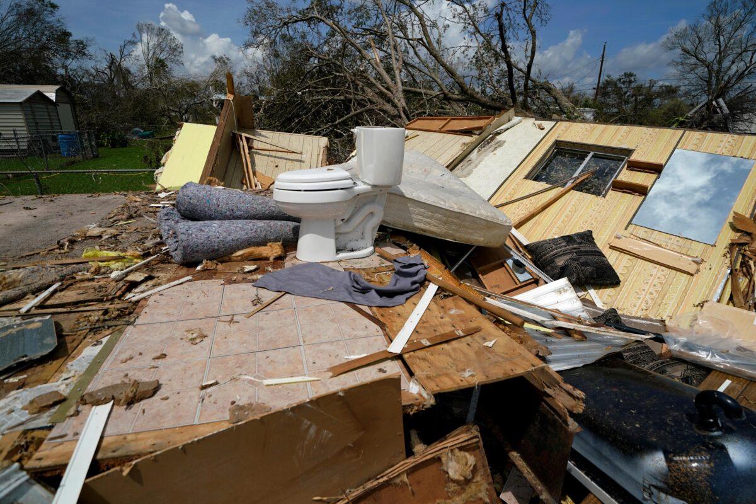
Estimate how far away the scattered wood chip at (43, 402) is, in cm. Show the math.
Edge pixels: (25, 409), (63, 394)
Physical span ≈ 15.5 cm
Span in pixels = √((63 - 25)² + (409 - 394)²) = 41 px
Focal length ≈ 370 px
Depth = focal length · physical span / span in pixels = 370 · 15.5 / 41 = 139.9 cm
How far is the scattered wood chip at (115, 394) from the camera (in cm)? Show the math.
Edge pixels: (81, 402), (160, 385)
Physical span ≈ 32.2 cm
Span in pixels = √((160 - 81)² + (402 - 385)²) = 81 px
Depth = focal length · physical span / span in pixels = 370 · 32.2 / 81 = 147.1 cm
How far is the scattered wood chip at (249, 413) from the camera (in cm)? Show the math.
Edge pixels: (228, 419), (270, 406)
Physical span ≈ 16.8 cm
Span in pixels = √((270 - 228)² + (419 - 406)²) = 44 px
Depth = focal length · physical span / span in pixels = 370 · 16.8 / 44 = 141.3 cm
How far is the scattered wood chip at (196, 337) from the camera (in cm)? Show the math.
Edge pixels: (185, 337), (207, 337)
Physical span ≈ 11.5 cm
Span in pixels = 207 - 185 = 22 px
Depth = focal length · physical span / span in pixels = 370 · 11.5 / 22 = 193.4 cm
